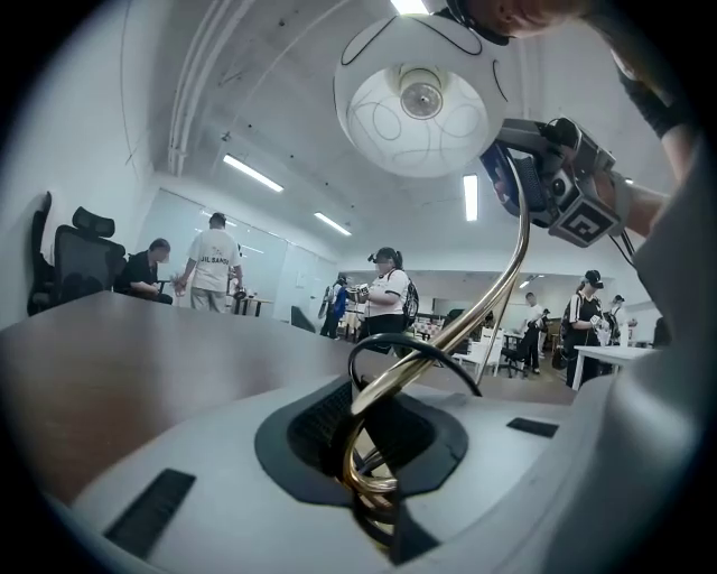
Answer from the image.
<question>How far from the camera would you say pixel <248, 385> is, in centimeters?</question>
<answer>About 21.0 centimeters</answer>
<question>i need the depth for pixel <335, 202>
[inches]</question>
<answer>About 160.8 inches</answer>
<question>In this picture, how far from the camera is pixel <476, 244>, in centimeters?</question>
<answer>About 357.7 centimeters</answer>
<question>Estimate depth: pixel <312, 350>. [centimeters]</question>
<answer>About 46.1 centimeters</answer>
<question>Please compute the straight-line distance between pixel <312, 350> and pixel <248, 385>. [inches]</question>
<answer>About 10.1 inches</answer>
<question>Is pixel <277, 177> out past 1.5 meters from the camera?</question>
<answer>Yes</answer>
